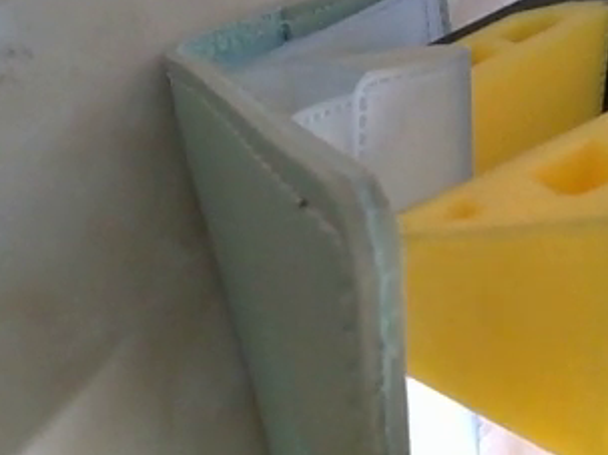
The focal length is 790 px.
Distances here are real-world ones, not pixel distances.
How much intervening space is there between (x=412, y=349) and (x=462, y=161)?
0.038 m

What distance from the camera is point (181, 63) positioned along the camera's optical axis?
0.110 meters

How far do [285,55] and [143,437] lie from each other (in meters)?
0.066

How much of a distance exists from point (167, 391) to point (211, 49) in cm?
5.4

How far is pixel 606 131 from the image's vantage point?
9.2 cm

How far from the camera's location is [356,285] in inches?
2.49

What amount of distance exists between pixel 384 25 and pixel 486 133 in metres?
0.040

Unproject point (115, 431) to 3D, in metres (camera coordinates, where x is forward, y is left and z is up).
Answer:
(0.117, 0.028, -0.030)

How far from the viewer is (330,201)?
0.210 ft

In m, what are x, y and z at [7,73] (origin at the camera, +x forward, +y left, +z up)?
(0.097, 0.036, 0.019)

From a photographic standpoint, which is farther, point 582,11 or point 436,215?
point 582,11

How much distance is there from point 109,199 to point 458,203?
4.9 cm

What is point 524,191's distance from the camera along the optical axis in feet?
0.289

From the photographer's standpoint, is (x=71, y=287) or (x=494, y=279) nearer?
(x=494, y=279)

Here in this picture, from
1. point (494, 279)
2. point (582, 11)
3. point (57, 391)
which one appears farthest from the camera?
point (582, 11)

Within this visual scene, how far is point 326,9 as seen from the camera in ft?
0.480

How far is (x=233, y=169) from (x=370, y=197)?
33 mm

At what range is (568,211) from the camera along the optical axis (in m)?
0.080

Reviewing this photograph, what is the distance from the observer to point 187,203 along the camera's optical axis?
124 mm

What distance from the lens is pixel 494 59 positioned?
13.0 cm

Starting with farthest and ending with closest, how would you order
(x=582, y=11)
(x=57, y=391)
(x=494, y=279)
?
(x=582, y=11)
(x=57, y=391)
(x=494, y=279)

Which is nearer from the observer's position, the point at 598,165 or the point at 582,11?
the point at 598,165

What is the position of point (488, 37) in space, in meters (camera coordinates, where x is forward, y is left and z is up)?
(0.139, -0.033, 0.034)
